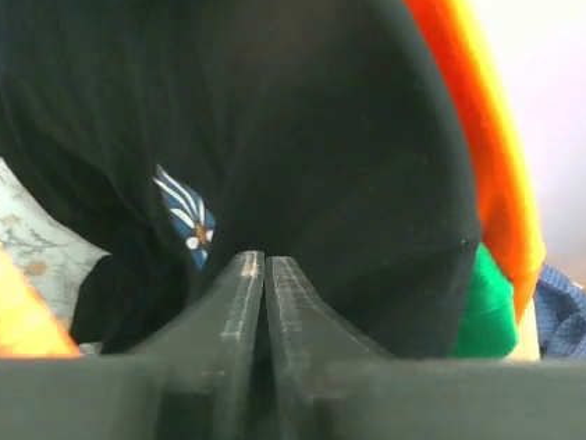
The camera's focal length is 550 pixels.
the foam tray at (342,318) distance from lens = not in frame
d(point (205,100), the tee at (223,73)) = 0.023 m
